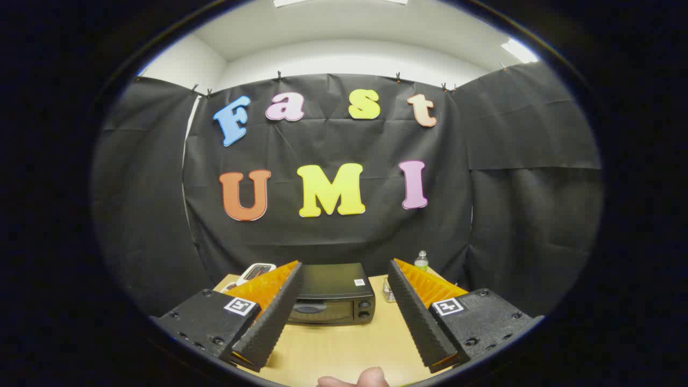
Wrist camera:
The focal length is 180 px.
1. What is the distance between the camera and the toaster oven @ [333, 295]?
41.9 cm
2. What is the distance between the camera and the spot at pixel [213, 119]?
77.4 cm
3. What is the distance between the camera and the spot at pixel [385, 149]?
95.8 cm
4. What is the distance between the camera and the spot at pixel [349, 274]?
53.6 cm
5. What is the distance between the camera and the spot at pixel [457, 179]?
98.9 cm
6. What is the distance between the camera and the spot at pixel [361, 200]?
92.9 cm
